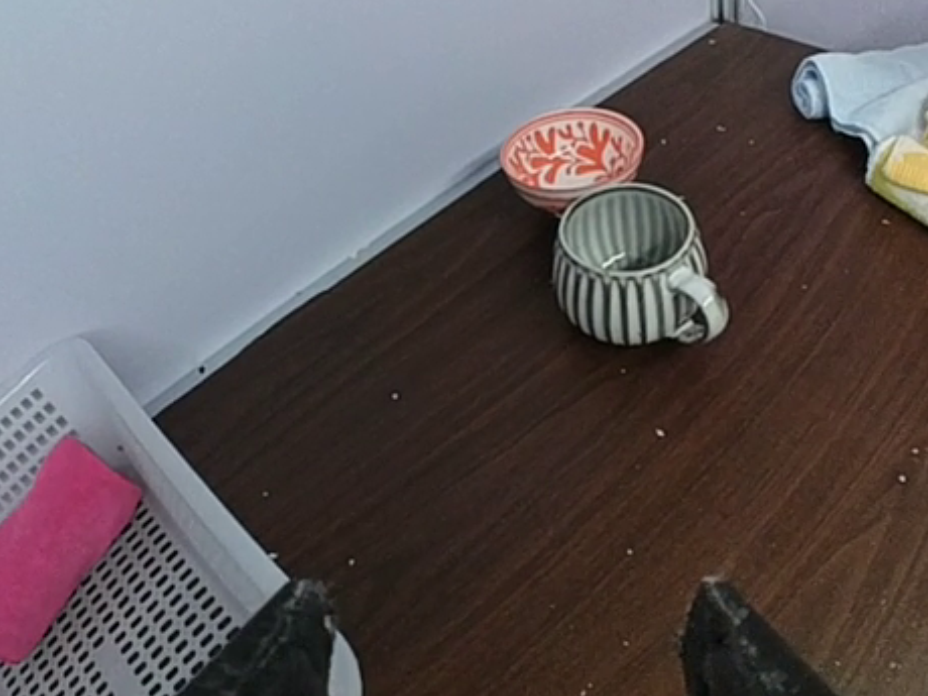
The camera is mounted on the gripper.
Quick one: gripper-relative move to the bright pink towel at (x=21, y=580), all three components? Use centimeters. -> 30.0 cm left / 22.4 cm down / 14.6 cm forward
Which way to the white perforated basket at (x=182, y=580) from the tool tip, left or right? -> left
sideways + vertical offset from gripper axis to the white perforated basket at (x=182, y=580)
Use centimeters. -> 20.1 cm left / 24.3 cm down
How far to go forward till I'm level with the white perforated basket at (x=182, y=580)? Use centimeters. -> about 18.7 cm
